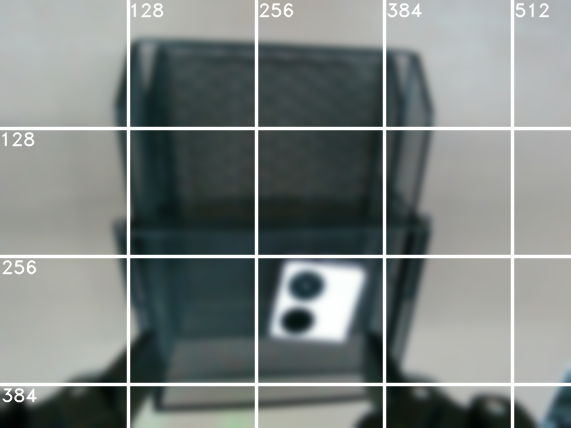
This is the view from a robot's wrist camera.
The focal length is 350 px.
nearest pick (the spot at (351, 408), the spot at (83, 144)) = spot at (83, 144)
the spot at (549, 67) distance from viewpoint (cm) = 39
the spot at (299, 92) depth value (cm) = 37
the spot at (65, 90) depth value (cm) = 35
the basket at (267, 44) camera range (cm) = 35
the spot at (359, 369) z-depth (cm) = 38
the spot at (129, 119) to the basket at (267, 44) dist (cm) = 16
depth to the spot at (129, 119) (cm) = 27
